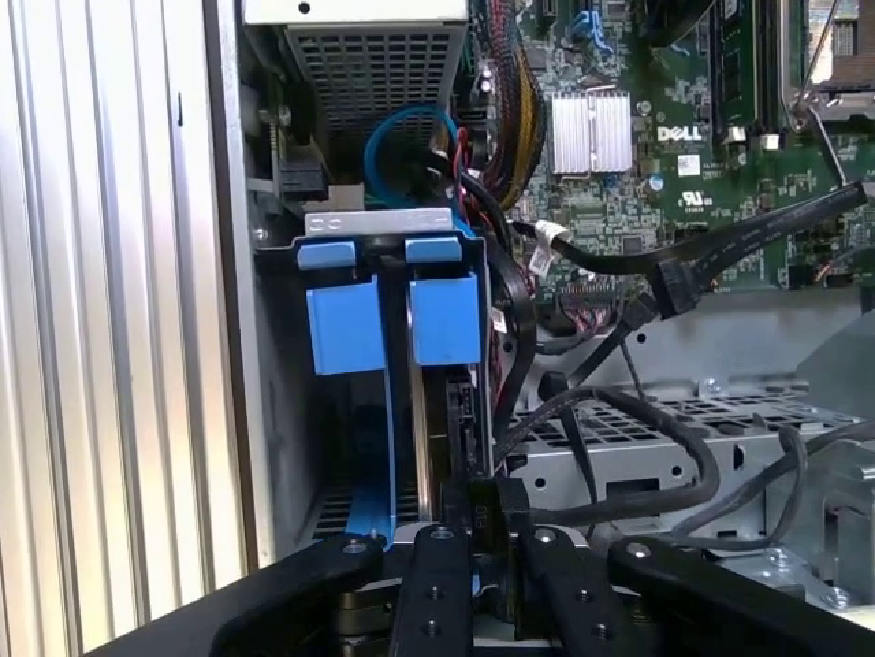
- gripper opening for the connector seen at column 673, row 281: 10 mm
- the motherboard seen at column 691, row 181–the connector seen at column 673, row 281 distance: 205 mm
- the connector seen at column 673, row 281 vs the motherboard nearer: the connector
